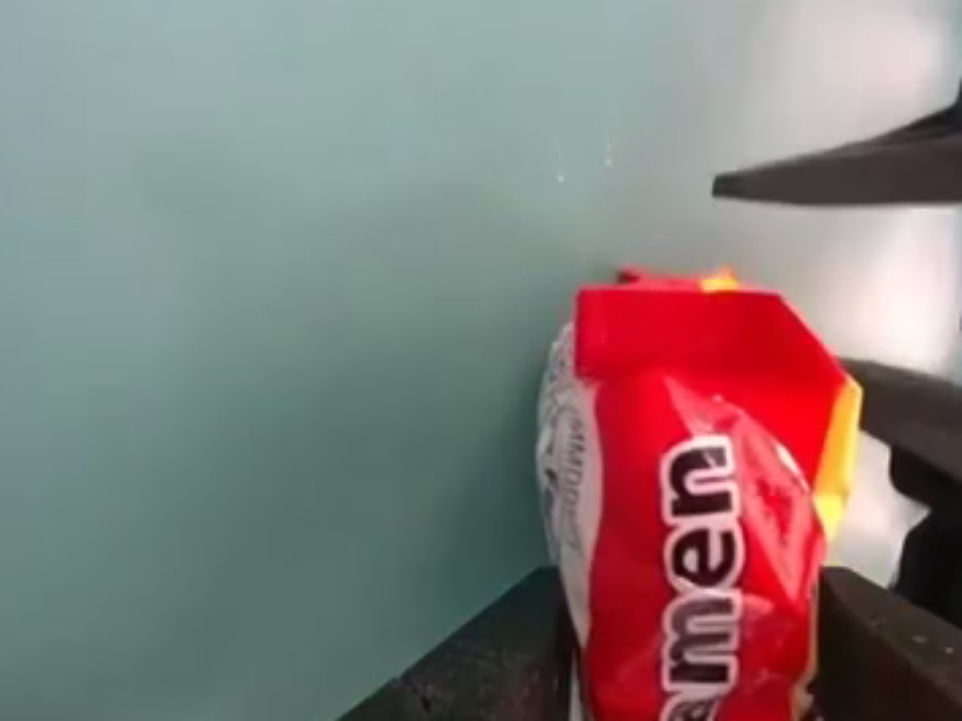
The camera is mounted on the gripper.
left-right and up-down from the gripper axis to the packet near (689, 500) ... left by 0.3 centimeters, up by 2.1 centimeters
the packet near (689, 500) camera depth ... 8.7 centimeters
